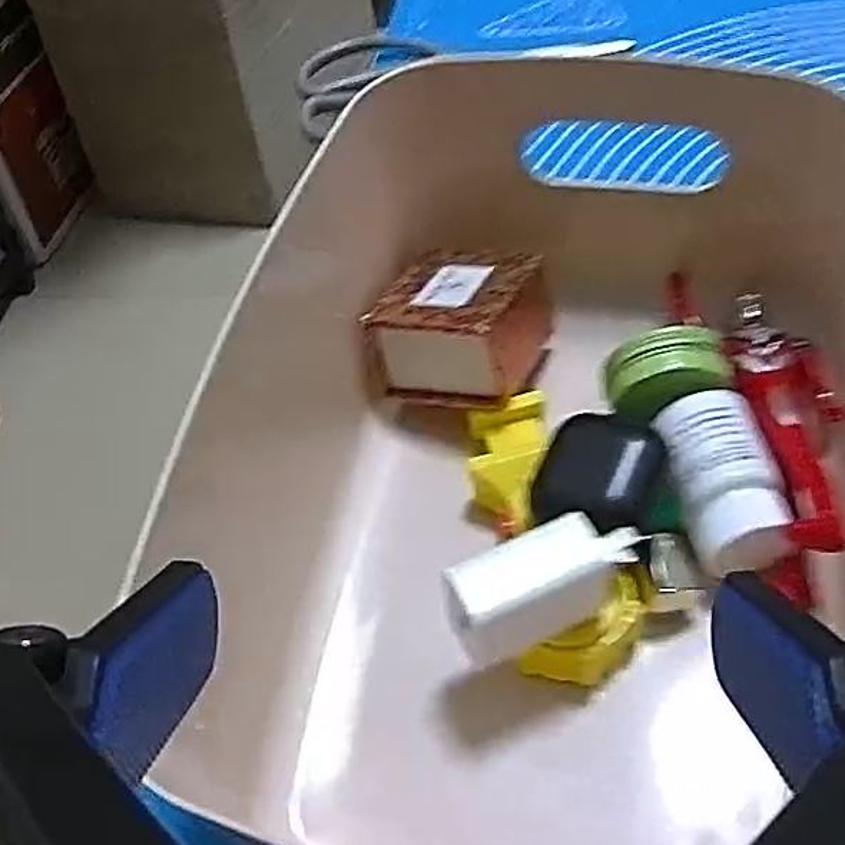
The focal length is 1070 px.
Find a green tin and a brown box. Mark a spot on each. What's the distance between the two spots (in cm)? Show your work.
Green tin: pixel (663, 371), depth ≈ 38.1 cm
Brown box: pixel (463, 343), depth ≈ 39.7 cm
Gap across the image ≈ 7.3 cm
Depth gap = 39.7 - 38.1 = 1.6 cm
Straight-line distance = √(gap across the image² + depth gap²) = √(7.3² + 1.6²) = 7.5 cm
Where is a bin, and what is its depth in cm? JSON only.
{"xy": [241, 428], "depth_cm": 32.1}
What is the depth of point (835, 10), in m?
0.62
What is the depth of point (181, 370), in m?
1.08
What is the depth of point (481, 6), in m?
0.66
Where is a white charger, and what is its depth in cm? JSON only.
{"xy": [527, 593], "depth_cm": 30.7}
